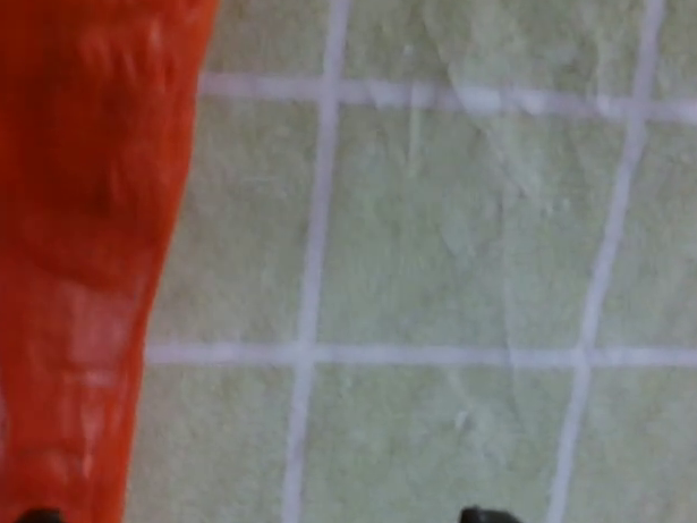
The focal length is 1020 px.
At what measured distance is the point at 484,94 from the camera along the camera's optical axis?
15.5 cm

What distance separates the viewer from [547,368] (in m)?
0.171

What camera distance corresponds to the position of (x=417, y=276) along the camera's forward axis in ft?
0.525

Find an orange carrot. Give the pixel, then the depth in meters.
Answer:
(51, 253), 0.114 meters

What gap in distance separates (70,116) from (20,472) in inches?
1.82

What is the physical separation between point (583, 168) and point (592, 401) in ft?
0.131

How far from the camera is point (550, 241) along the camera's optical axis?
0.539ft

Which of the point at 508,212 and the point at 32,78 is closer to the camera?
the point at 32,78

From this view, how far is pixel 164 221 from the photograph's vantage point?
0.118 meters

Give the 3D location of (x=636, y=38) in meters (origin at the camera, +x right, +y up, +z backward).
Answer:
(0.042, 0.033, -0.159)

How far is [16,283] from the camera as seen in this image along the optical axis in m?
0.115

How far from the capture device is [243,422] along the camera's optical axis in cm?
15.9

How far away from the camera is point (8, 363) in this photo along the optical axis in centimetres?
11.8

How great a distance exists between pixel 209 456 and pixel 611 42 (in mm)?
87

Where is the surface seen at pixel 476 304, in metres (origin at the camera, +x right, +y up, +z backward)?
(0.020, -0.007, -0.164)

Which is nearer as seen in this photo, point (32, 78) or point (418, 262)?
point (32, 78)

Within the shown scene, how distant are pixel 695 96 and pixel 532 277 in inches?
1.41
